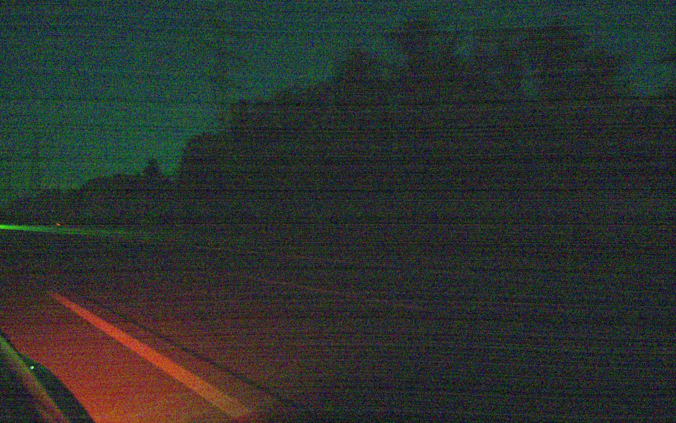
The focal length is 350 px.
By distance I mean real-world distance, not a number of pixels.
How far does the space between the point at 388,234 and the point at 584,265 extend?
18.1 feet

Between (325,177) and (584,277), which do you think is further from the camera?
(325,177)

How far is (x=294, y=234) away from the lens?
1466cm

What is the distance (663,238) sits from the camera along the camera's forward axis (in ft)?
24.2

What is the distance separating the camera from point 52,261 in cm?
1282

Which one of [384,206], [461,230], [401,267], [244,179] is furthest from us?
[244,179]

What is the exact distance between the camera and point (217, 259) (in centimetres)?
1285

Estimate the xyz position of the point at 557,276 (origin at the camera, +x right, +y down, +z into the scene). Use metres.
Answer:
(5.23, 1.50, 8.19)

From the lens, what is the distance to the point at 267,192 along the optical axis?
49.5 m

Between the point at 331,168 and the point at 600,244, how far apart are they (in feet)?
122

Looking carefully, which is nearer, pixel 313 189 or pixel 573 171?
pixel 573 171

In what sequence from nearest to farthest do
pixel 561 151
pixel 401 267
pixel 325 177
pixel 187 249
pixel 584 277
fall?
pixel 584 277 < pixel 401 267 < pixel 187 249 < pixel 561 151 < pixel 325 177

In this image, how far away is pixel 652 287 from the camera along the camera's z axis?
695cm

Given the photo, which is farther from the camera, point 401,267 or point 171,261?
point 171,261

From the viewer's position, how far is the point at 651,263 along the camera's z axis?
7253 mm

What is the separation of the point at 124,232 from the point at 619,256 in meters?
30.3

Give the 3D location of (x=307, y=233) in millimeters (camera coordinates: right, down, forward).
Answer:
(-1042, 926, 14295)

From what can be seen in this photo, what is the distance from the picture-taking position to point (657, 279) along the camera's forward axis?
279 inches

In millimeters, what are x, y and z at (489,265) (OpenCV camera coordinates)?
(4169, 1415, 9344)

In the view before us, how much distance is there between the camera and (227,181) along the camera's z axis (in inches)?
2014

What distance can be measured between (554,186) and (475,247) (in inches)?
935

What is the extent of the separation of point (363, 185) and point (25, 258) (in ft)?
103

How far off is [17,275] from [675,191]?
35.9 metres
